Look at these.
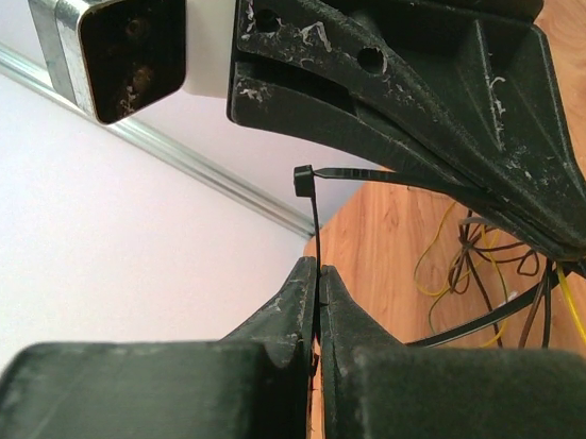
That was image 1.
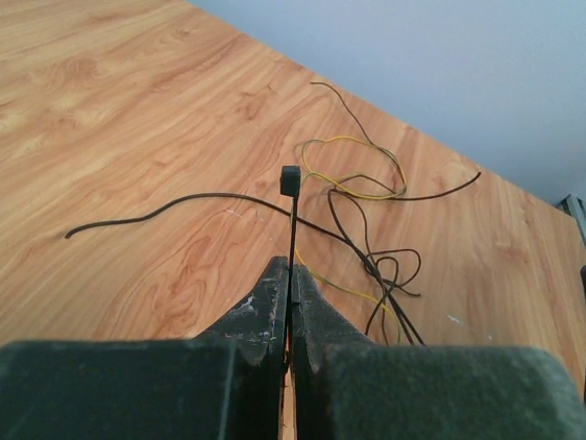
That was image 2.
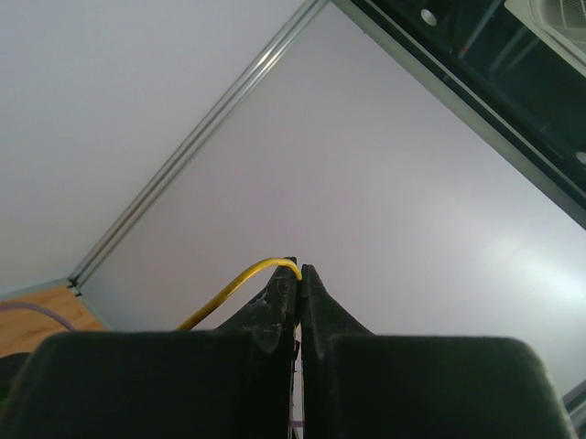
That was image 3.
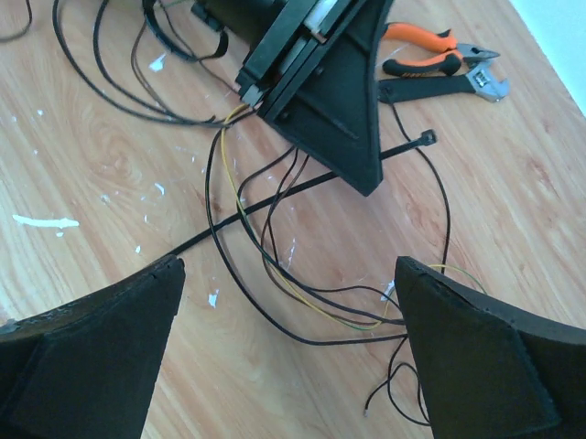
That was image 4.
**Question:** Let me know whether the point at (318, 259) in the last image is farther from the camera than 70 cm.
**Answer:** no

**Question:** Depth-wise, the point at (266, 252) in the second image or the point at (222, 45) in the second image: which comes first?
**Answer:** the point at (266, 252) in the second image

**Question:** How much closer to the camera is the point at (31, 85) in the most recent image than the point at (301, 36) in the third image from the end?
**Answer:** 35.6 cm

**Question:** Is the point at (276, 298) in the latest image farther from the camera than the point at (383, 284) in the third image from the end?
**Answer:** no

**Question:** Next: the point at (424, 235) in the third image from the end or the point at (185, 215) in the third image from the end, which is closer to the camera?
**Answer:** the point at (185, 215) in the third image from the end

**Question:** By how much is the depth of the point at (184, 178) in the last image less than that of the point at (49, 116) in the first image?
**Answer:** 50.7 cm

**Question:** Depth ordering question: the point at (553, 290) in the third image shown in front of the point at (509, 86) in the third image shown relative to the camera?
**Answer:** yes

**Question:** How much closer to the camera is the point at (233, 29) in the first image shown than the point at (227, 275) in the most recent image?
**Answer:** 11.3 cm

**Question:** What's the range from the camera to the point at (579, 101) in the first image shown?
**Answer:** approx. 34.0 cm

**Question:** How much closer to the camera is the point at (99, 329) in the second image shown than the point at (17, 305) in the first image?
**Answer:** 33.4 cm

